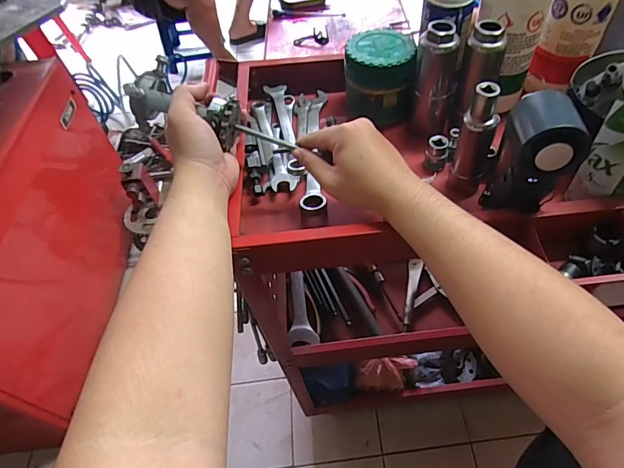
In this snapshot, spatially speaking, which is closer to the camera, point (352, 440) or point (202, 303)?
point (202, 303)

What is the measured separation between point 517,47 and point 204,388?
54.9cm

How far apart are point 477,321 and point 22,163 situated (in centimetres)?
100.8

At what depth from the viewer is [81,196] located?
1357mm

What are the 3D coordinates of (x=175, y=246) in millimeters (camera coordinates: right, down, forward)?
(-110, 10, 354)

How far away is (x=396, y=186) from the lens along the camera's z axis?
405 millimetres

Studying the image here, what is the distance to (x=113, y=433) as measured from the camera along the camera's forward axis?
9.46 inches

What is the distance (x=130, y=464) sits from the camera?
229mm

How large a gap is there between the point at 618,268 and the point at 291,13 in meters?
2.067

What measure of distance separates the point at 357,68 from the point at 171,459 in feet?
1.659

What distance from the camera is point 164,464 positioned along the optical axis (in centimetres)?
23.6

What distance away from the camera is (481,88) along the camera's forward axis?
1.398 feet

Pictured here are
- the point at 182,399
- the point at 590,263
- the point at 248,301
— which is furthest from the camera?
the point at 248,301

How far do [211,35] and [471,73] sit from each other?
5.243ft

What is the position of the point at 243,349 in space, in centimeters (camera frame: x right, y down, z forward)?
(-17.6, 30.1, 110.6)

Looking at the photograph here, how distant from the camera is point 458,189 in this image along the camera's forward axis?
534 millimetres

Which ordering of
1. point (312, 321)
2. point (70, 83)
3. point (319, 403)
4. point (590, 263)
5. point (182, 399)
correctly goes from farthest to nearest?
point (70, 83) → point (319, 403) → point (312, 321) → point (590, 263) → point (182, 399)

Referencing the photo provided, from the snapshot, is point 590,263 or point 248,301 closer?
point 590,263

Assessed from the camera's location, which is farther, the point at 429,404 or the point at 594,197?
the point at 429,404

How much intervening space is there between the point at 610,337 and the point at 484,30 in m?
0.382

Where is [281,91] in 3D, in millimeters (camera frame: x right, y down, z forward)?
(-47, -226, 669)

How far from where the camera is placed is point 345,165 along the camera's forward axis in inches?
16.72

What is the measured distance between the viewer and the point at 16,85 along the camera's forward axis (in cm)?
109.0
